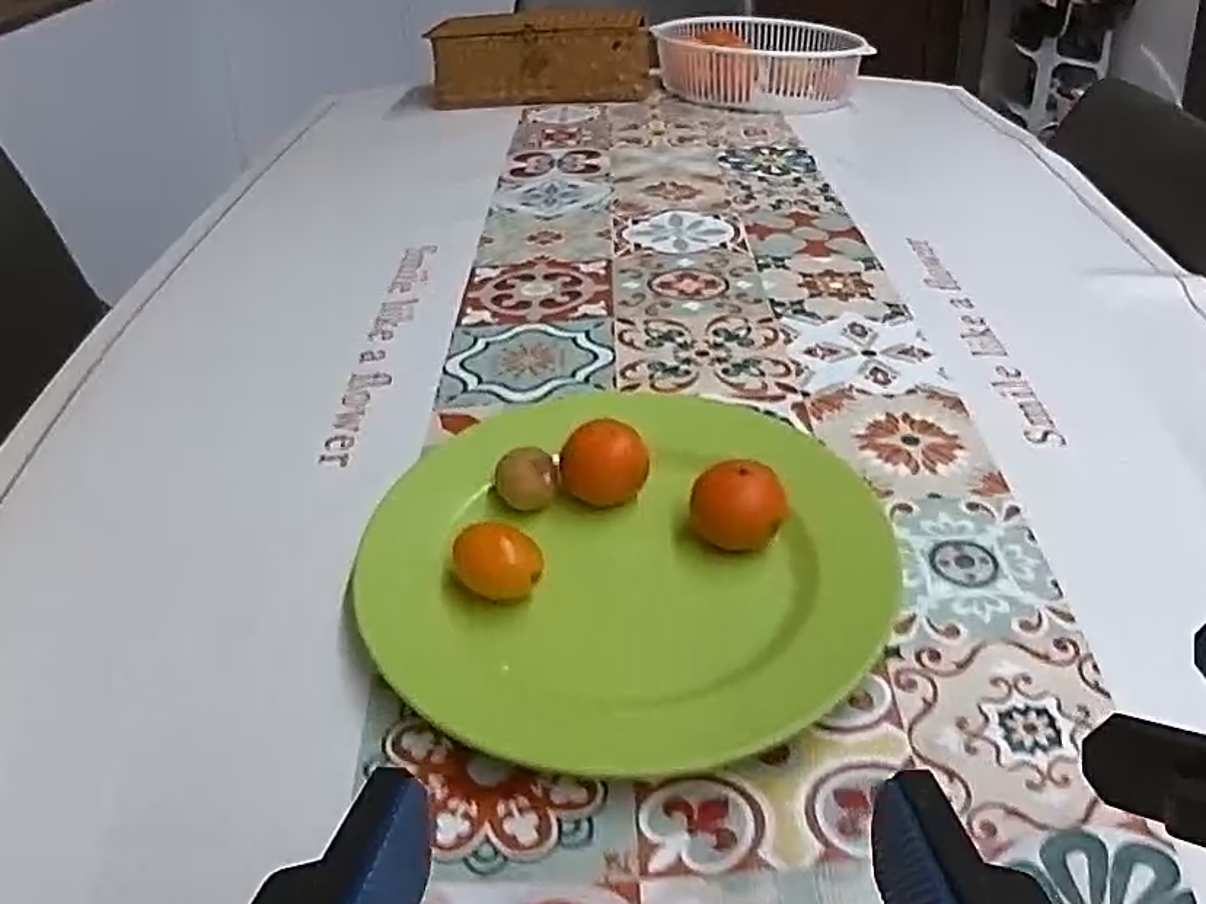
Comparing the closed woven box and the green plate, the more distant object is the closed woven box.
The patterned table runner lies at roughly 0.595 m from the camera.
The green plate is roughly 0.217 m across.
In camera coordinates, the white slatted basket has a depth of 0.888 m.
